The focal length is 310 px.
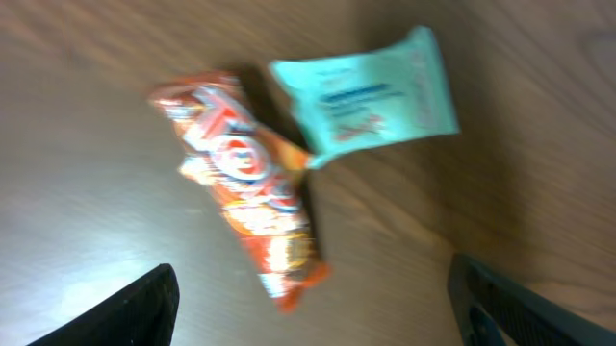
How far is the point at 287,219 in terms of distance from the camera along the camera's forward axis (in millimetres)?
205

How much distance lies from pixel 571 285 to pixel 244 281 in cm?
32.2

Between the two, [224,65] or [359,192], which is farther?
[359,192]

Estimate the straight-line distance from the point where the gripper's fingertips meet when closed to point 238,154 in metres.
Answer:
0.113

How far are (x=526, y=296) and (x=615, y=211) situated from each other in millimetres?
373

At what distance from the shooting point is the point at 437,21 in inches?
10.61

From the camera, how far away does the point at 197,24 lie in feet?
0.748

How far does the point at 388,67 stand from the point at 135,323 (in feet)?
0.701

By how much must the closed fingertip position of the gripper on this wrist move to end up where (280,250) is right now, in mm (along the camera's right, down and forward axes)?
(-16, 18, 115)

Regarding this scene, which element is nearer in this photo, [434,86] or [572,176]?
[434,86]

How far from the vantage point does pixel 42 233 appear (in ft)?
0.694

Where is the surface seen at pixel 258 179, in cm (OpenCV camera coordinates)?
(-2.9, 0.5, 19.4)

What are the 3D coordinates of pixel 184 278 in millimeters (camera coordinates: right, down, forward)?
(-90, 80, 232)

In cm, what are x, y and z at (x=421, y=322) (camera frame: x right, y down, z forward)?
(10.3, 13.4, 27.5)

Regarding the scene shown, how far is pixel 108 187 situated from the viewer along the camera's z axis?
0.719 feet

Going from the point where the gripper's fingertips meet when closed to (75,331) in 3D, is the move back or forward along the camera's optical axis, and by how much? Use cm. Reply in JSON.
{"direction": "back", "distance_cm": 3.4}

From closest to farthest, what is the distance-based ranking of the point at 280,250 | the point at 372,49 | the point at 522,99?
the point at 280,250, the point at 372,49, the point at 522,99

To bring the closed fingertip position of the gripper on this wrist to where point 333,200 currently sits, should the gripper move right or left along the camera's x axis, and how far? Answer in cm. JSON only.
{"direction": "right", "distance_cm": 2.3}

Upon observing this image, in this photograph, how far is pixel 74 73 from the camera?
0.212 meters

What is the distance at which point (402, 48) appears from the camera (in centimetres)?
22.9

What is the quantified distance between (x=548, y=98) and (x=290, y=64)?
0.259 meters

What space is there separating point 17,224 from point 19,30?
0.424 ft

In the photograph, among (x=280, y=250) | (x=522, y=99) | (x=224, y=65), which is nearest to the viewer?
(x=280, y=250)

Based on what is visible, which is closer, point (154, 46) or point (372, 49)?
point (154, 46)

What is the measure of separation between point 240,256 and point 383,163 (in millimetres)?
138

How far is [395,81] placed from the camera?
0.750ft

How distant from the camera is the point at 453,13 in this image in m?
0.273
